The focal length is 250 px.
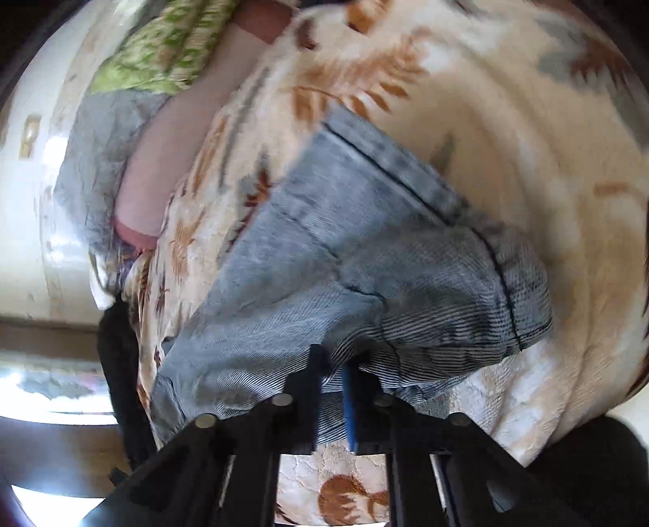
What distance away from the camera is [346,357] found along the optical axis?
10.5 cm

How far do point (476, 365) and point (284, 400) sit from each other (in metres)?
0.076

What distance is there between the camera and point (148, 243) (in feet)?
2.026

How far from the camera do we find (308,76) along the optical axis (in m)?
0.190

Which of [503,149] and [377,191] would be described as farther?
[377,191]

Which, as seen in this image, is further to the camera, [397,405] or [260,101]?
[260,101]

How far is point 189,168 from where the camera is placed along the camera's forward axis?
49.3 centimetres

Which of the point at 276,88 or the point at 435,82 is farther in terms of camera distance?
the point at 276,88

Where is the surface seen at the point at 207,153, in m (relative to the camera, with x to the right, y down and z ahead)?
(-0.222, -0.241, 0.371)

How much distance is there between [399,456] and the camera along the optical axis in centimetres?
5.3

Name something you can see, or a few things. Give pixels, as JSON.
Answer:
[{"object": "denim", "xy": [365, 259]}]

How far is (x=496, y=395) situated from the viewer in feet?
0.272

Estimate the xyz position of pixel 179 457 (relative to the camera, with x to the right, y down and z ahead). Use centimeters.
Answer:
(-4.3, 4.9, 4.9)

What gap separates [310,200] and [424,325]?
0.104m

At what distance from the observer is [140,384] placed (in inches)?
21.43

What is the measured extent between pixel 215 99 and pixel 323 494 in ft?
2.167

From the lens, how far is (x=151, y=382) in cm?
47.0

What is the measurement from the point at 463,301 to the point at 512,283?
0.022 m
